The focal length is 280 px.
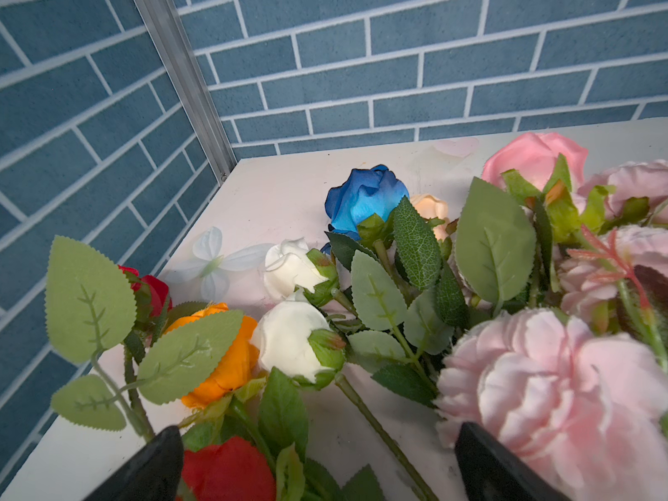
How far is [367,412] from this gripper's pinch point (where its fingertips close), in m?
0.08

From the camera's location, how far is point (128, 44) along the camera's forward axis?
34.0cm

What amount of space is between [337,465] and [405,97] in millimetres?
400

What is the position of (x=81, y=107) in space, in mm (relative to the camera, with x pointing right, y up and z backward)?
(-263, 139, -288)

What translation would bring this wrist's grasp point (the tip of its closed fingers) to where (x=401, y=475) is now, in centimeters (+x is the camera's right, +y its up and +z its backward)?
(4.0, -5.3, -4.9)

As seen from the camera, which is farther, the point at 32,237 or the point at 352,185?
the point at 32,237

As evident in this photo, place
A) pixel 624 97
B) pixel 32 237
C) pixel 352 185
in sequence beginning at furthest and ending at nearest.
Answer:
pixel 624 97 → pixel 32 237 → pixel 352 185

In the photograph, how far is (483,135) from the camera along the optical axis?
0.40 metres

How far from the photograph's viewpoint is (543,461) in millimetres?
90

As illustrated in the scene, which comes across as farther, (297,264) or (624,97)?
(624,97)

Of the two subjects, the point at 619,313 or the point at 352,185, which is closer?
the point at 619,313

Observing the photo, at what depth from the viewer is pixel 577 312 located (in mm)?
143

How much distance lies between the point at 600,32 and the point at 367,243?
0.35 metres

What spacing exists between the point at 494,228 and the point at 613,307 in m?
0.06

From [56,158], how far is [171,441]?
1.039 feet

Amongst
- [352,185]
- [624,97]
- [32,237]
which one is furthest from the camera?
[624,97]

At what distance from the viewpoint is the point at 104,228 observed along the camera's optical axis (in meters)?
0.30

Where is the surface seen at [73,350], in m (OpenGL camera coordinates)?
(-0.137, -0.049, -0.138)

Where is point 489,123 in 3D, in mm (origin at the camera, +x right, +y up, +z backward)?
(205, 156, -393)

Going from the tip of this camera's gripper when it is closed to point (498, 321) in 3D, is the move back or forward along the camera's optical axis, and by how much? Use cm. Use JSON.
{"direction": "forward", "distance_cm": 3.2}

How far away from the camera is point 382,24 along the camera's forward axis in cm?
34.8

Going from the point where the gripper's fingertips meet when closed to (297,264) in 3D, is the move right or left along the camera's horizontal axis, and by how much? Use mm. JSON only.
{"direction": "left", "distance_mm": 24}

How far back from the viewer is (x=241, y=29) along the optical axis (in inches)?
14.67

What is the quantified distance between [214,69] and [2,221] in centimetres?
30.3

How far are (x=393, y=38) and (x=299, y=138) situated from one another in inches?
6.89

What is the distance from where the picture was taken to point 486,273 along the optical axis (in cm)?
16.1

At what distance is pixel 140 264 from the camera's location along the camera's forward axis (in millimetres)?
338
